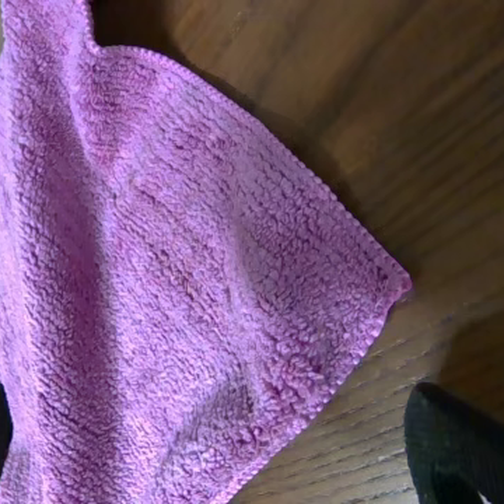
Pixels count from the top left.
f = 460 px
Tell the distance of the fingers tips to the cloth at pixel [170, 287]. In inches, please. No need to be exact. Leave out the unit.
3
